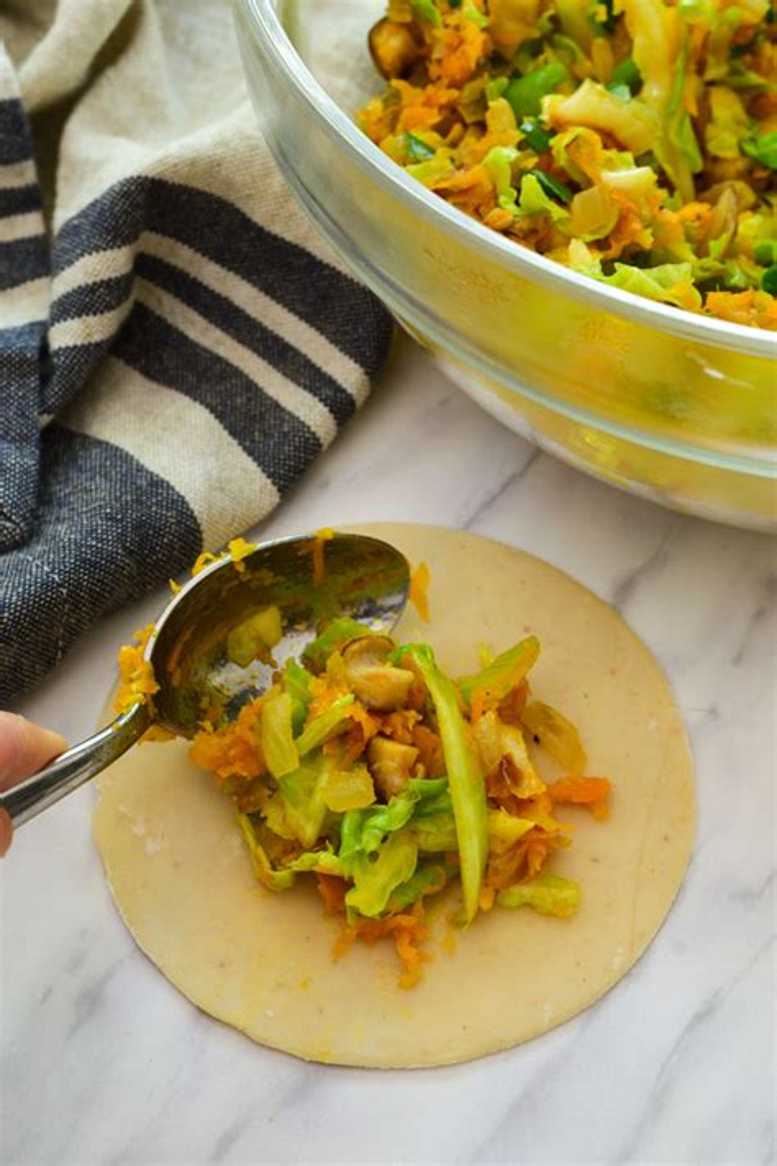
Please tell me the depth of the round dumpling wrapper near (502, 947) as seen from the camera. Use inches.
Approx. 17.5 in
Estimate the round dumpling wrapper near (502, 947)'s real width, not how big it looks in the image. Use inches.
Approx. 4.8 in
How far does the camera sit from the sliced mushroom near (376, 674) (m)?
Approx. 0.447 m
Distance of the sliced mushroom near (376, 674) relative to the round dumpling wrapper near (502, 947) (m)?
Approx. 0.064 m
